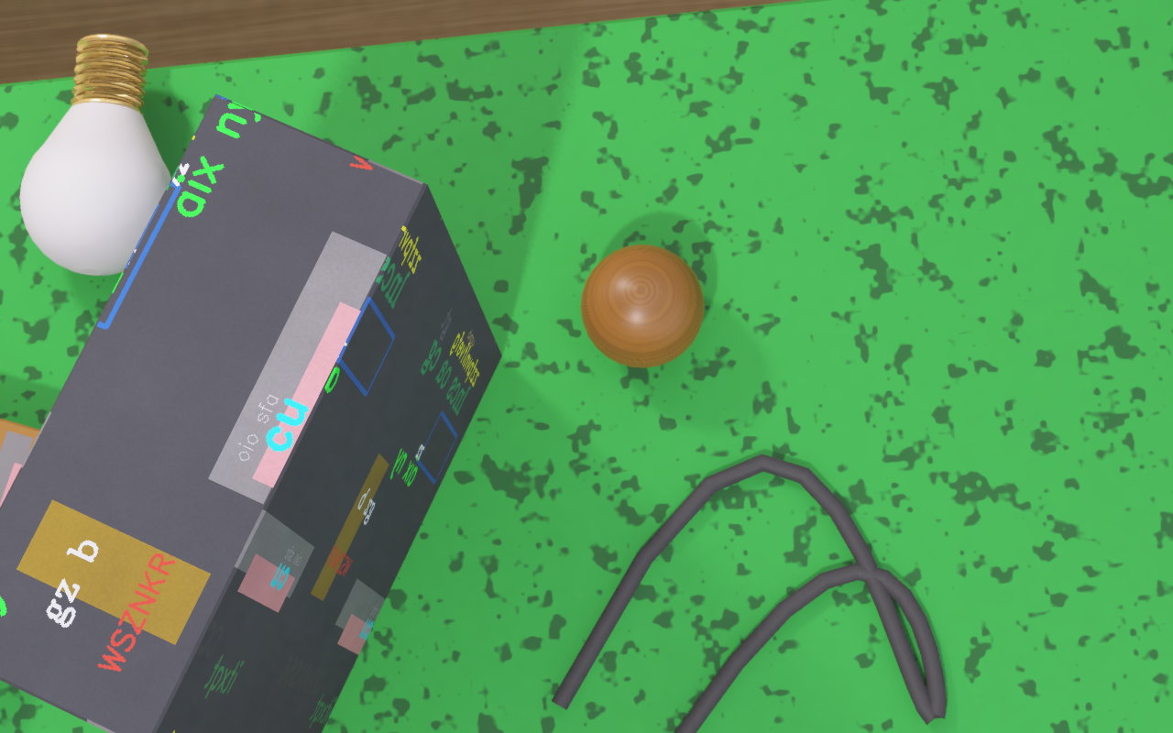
Of the ball at <642, 306> and the spot at <176, 277>, the one nearer the lens is the spot at <176, 277>.
The z-distance from the camera to the spot at <641, 140> is 75 centimeters.
The distance from the bulb at <96, 164> to the ball at <642, 306> is 19 centimeters.
The scene depth at the bulb at <96, 164> is 70 centimeters.
Going straight from the spot at <368, 596> to the spot at <92, 173> covers 17 centimeters.
In the depth comparison of the spot at <510, 15> and the spot at <551, 219>, the closer one is the spot at <551, 219>.
